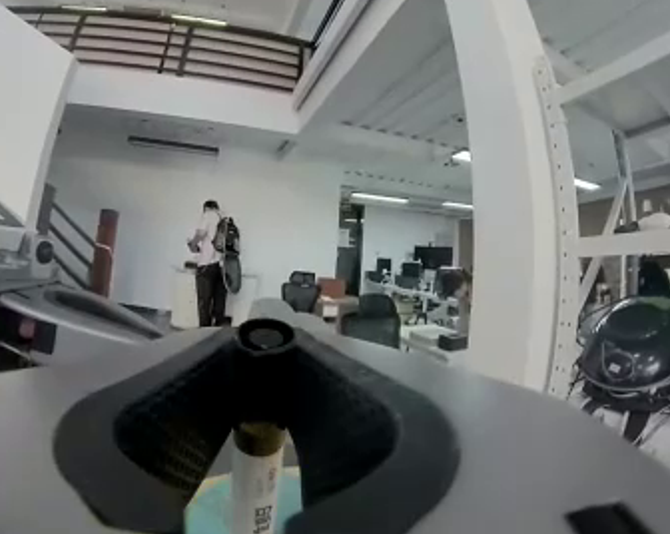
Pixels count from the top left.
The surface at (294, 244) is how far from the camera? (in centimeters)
429.0cm

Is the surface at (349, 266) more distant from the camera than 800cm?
no

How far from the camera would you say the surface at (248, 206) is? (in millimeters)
3984mm

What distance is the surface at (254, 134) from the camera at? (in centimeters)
296.0cm

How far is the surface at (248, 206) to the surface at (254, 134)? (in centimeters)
123.8cm

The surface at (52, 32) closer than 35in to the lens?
no

